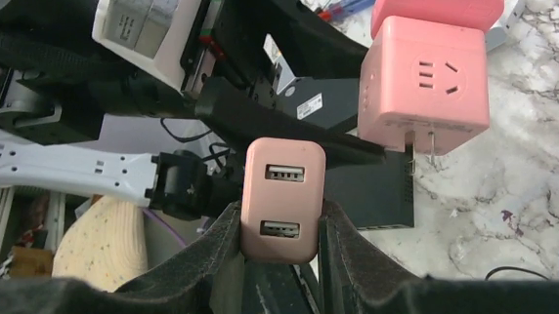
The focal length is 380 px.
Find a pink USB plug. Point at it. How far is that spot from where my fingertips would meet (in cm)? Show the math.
Where the fingertips would meet: at (289, 209), depth: about 14.9 cm
Pink USB plug: at (282, 176), depth: about 12.4 cm
Ahead = object depth - fingertip depth = 12.4 - 14.9 = -2.5 cm
Right of the fingertips: about -0.1 cm
Down from the fingertips: about -1.4 cm
Straight-line distance = sqrt(ahead^2 + right^2 + down^2) = sqrt((-2.5)^2 + (-0.1)^2 + (-1.4)^2) = 2.9 cm
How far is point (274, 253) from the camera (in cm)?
12.1
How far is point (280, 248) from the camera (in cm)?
12.0
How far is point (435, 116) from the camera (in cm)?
19.6
